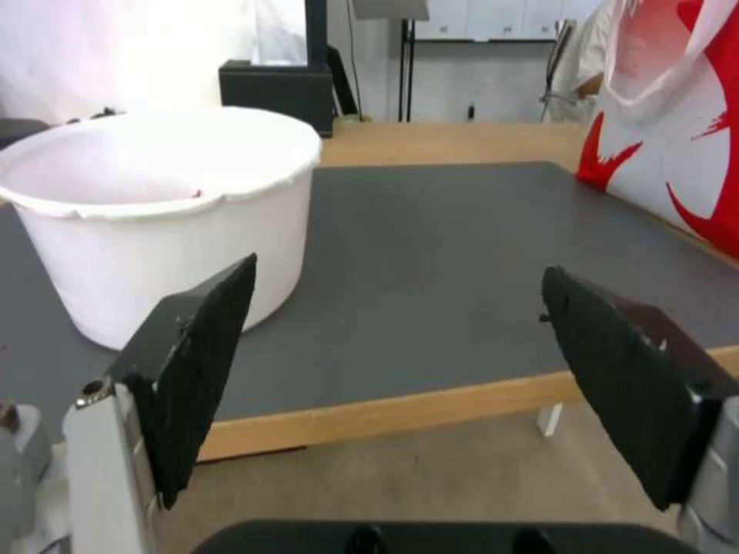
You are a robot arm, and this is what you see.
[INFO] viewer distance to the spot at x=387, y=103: 3.12 m
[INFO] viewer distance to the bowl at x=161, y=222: 0.21 m
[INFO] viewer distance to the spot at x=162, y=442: 0.08 m
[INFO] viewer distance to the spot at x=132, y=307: 0.24 m
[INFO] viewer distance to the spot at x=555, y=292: 0.12 m
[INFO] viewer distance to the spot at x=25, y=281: 0.33 m
